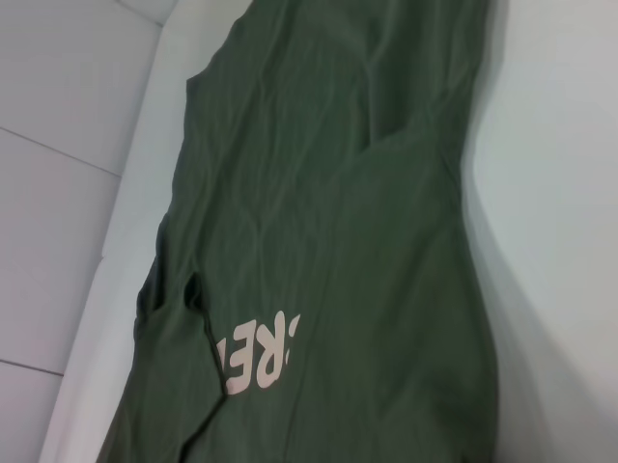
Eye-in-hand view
(1) Estimate the real-world distance between the surface at x=215, y=98 and the surface at x=410, y=369. Report lengths in inches.
Solution: 21.9
(2) Say the depth of the surface at x=43, y=155. Report lengths in inches.
Solution: 42.6
(3) Give me the direct distance from the surface at x=43, y=155 to the surface at x=321, y=435. Report lengths in inches.
Solution: 37.4
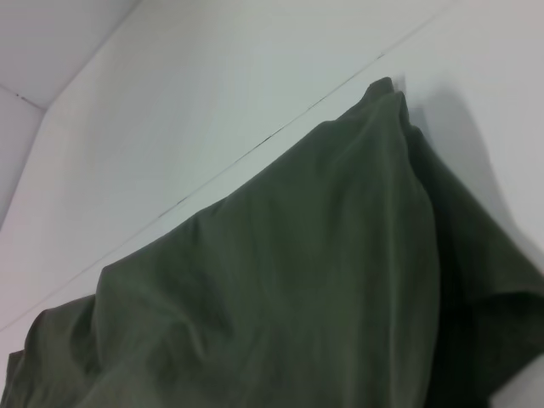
(4) Estimate the real-world distance between the surface at x=365, y=95 and the surface at x=101, y=56. Report lengths in inches.
Solution: 32.4
(5) Say the depth of the surface at x=365, y=95. Report lengths in inches.
Solution: 14.1
(6) Give me the direct distance from the surface at x=446, y=220 to the surface at x=459, y=241. Report lengths in inches.
Solution: 0.5
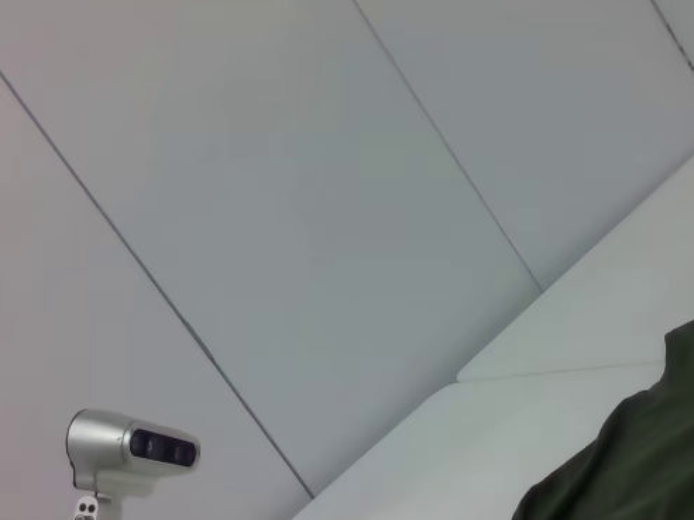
(7) Estimate the real-world distance between the surface at x=247, y=238 and the surface at x=546, y=11. Report lengths in inches.
Solution: 20.1
(8) Say the depth of the surface at x=247, y=238. Report lengths in inches.
Solution: 37.5
(9) Give me the direct distance from the surface at x=504, y=90 to the surface at x=395, y=252. Report lengths in inches.
Solution: 10.4
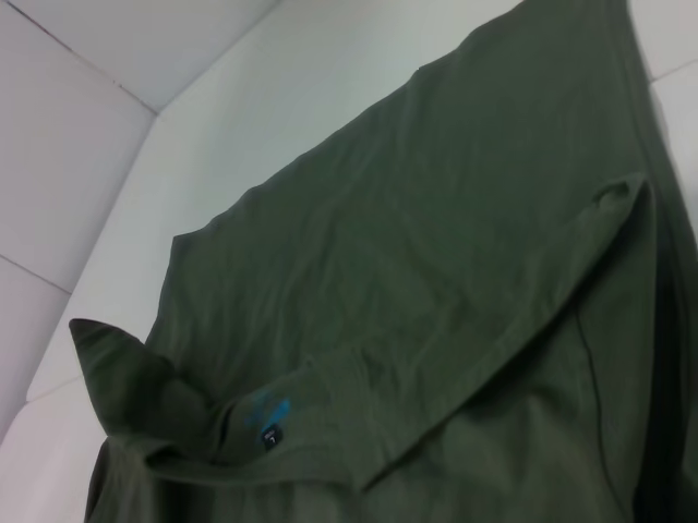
(10) Estimate the real-world distance between the surface at x=594, y=35 and the surface at x=45, y=472. Report lengths in inches.
Solution: 26.4
(11) Say the depth of the surface at x=245, y=106. Report lengths in inches.
Solution: 35.3
(12) Give me the direct distance from the surface at x=127, y=255 to the surface at x=41, y=467. Report lengths in inches.
Solution: 12.1
